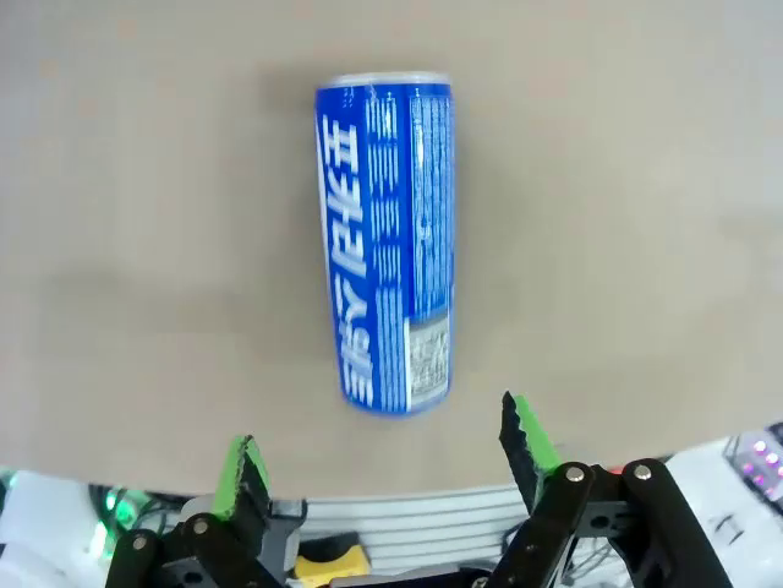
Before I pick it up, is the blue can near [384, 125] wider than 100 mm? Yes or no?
no
